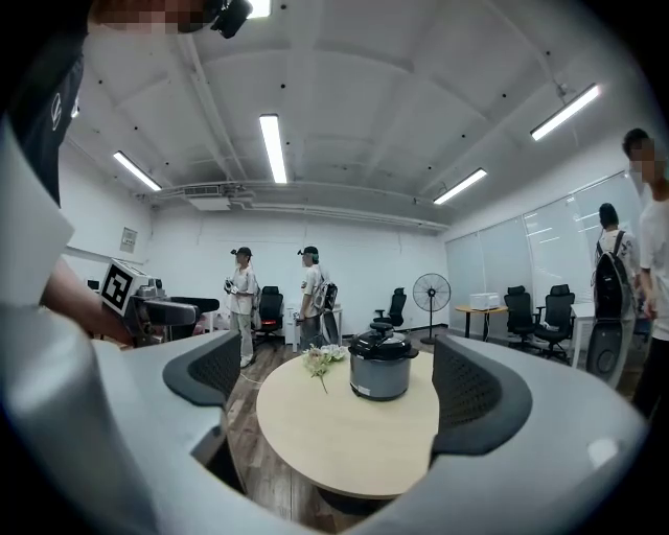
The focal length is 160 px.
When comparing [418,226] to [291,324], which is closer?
[291,324]

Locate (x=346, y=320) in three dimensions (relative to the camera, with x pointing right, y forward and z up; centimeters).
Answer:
(30.9, 357.3, -137.0)

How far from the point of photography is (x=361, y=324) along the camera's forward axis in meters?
3.62

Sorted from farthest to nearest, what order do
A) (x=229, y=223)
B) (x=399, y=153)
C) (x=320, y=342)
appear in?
(x=229, y=223) → (x=399, y=153) → (x=320, y=342)

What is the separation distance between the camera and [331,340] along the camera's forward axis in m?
2.08

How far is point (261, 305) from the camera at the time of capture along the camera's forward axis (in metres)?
3.07

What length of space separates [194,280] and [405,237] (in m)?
5.62

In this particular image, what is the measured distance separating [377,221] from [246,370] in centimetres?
395.4

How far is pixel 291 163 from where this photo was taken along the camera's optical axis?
3043 mm

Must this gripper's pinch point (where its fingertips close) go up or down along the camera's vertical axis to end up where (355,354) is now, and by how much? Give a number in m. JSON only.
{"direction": "down", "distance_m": 0.308}

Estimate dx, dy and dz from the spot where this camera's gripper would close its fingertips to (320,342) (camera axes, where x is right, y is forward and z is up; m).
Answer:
(-0.177, 1.990, -1.088)

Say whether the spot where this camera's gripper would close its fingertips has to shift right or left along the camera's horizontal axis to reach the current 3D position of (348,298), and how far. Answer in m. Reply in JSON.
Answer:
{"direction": "right", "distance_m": 0.369}

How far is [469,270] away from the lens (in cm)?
330.1

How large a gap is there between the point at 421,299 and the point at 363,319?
1.45m

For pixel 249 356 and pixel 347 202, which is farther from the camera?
pixel 347 202

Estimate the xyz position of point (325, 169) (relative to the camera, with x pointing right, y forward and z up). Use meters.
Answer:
(-0.186, 3.472, 2.220)

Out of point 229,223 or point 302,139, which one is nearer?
point 302,139

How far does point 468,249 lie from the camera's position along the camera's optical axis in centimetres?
335.5

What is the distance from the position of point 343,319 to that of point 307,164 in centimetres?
369.7

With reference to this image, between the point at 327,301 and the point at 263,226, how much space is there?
2618 millimetres

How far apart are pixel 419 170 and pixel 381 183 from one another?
105.8cm

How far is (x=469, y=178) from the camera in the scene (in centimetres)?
205.3

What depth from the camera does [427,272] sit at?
163.23 inches

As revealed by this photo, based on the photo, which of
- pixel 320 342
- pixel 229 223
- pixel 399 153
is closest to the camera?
pixel 320 342

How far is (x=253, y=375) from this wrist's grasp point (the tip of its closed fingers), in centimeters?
242.7

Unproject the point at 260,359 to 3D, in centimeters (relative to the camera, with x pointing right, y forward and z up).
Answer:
(-119.1, 221.5, -161.0)

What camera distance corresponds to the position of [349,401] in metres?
0.49
